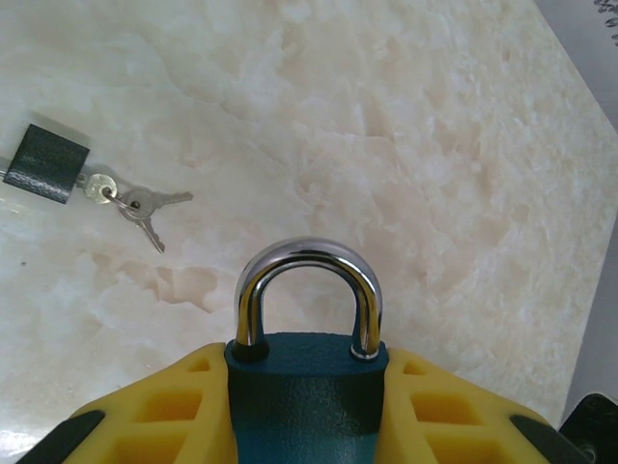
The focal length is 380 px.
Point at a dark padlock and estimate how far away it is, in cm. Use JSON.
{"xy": [305, 391], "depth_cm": 7.5}
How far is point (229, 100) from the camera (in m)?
0.248
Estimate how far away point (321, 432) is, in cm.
7.6
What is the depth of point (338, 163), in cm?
29.9
